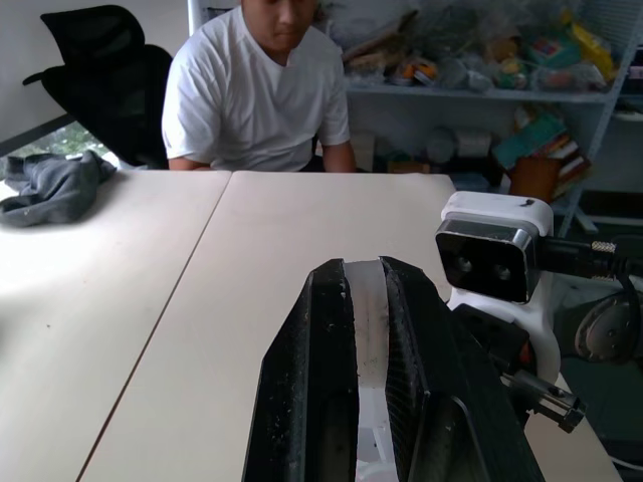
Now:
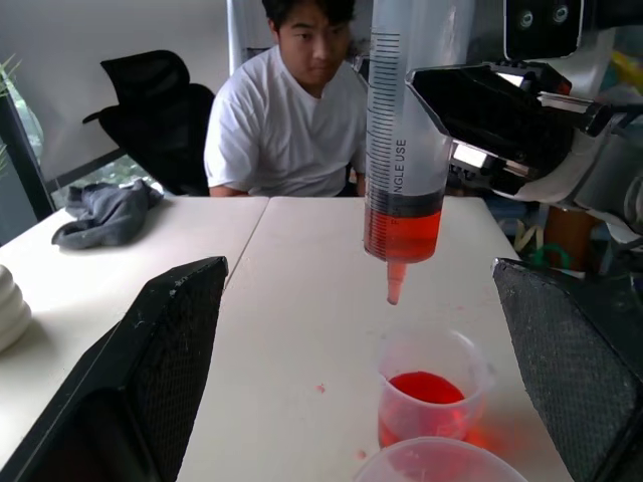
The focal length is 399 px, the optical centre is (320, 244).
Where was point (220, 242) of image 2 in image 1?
[179, 220]
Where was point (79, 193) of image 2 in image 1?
[20, 164]
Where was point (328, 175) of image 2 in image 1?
[293, 147]
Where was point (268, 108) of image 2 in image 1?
[230, 76]
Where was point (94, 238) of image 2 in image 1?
[39, 215]
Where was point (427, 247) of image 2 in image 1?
moved
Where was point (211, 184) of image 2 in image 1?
[170, 155]
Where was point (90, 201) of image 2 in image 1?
[33, 173]
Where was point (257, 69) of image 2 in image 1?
[218, 33]
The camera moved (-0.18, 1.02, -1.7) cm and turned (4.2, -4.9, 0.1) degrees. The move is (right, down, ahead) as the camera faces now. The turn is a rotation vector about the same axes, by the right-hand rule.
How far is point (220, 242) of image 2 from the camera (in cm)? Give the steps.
Same point in image 1: (179, 220)
Lens distortion: small
With the camera's turn undone = (179, 220) rotated by (-4.2, 4.9, -0.1) degrees = (217, 250)
Shift in y = 250 - 242 = 8 px, too small to triangulate
Estimated depth: about 59.5 cm
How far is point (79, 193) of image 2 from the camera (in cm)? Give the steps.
Same point in image 1: (20, 164)
Lens distortion: small
With the camera's turn undone = (20, 164) rotated by (-4.2, 4.9, -0.1) degrees = (73, 198)
Shift in x = 73 - 79 = -6 px, too small to triangulate
Estimated depth: about 67.5 cm
